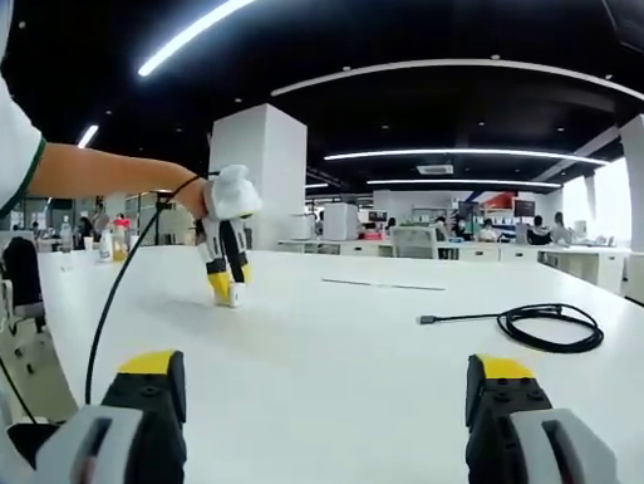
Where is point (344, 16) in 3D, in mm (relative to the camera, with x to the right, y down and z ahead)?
(197, -2041, 1750)

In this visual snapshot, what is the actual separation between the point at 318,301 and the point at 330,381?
0.849 feet

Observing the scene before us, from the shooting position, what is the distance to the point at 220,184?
0.349 meters

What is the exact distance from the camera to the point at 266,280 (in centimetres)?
63.5

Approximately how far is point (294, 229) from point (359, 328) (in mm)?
2916

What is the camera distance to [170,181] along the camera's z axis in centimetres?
34.0

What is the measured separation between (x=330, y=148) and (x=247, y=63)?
2951mm

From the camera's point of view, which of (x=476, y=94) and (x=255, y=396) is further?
(x=476, y=94)

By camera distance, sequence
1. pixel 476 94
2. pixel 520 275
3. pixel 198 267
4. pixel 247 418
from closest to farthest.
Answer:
1. pixel 247 418
2. pixel 520 275
3. pixel 198 267
4. pixel 476 94

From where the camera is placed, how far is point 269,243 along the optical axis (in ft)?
10.921

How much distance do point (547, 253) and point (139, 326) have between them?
3219mm

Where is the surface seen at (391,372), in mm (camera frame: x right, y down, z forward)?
(62, 118, 213)

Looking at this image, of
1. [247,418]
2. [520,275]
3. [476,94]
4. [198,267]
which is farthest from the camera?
[476,94]

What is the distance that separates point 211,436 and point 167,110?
14.108ft

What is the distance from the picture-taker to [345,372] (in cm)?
21.8

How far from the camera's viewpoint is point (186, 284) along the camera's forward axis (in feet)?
1.815

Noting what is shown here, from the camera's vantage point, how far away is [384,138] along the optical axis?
4565 millimetres

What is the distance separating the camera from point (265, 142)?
321.0cm

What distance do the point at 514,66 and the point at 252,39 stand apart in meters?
2.729

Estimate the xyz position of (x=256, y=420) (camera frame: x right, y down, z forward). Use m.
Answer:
(-0.045, 0.121, 0.146)

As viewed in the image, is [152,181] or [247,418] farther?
[152,181]

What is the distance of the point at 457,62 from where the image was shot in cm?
204.3

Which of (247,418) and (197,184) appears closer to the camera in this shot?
(247,418)
